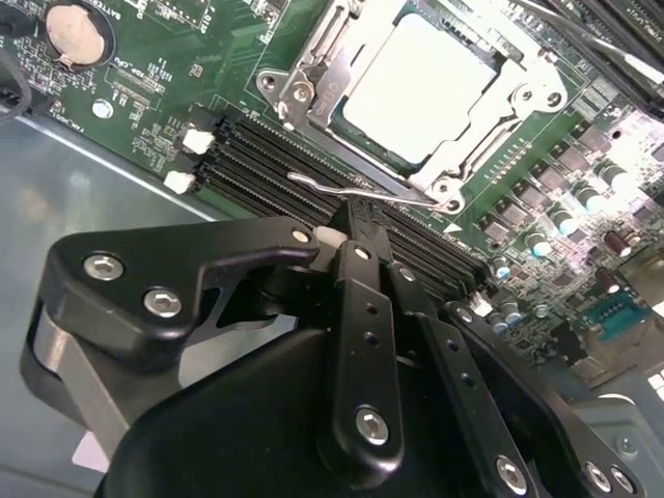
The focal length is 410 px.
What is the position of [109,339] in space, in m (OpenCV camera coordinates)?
(-0.035, 0.015, 0.066)

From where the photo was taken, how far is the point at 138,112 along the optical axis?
0.544 feet

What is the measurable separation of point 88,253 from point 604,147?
0.18m

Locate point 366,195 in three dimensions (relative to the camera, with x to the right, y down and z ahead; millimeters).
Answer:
(16, -23, 180)

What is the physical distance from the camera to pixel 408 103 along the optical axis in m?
0.15

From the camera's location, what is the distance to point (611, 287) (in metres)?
0.19

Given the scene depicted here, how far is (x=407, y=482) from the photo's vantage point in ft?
0.21

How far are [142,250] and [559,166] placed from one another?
164mm

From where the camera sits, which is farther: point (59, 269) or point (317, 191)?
point (317, 191)

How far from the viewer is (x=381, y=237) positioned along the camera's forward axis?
0.463ft

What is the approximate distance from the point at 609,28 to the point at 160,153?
176 mm

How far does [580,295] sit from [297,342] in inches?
7.35

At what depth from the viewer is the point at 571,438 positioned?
0.274 feet

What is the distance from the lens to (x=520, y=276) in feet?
0.67

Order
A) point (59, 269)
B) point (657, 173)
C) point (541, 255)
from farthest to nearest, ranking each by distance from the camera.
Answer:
point (541, 255)
point (657, 173)
point (59, 269)

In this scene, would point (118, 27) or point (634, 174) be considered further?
point (634, 174)

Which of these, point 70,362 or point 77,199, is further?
point 77,199

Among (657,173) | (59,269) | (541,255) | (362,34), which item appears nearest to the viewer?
(59,269)

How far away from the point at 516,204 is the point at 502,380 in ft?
0.33

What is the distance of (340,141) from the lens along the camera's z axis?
0.16 metres

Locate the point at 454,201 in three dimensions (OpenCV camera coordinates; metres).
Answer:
(0.056, -0.020, 0.184)

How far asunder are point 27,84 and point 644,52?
0.725 feet

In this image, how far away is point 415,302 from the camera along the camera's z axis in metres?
0.11
